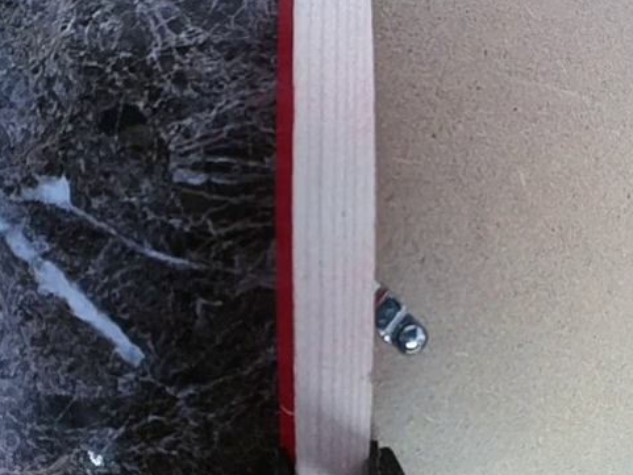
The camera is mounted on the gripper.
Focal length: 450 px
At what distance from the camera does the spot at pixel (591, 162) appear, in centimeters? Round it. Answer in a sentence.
The spot at pixel (591, 162) has a depth from the camera of 11 cm.
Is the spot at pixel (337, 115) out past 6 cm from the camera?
Yes.
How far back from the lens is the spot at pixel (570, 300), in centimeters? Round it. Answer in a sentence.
The distance from the camera to the spot at pixel (570, 300) is 11 cm.
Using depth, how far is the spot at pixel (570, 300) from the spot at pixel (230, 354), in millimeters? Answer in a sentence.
The distance separating the spot at pixel (570, 300) and the spot at pixel (230, 354) is roughly 92 mm.
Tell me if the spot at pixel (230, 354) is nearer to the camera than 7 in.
Yes.
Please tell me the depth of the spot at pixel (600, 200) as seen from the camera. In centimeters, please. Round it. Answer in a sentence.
Along the camera's viewing axis, the spot at pixel (600, 200) is 11 cm out.
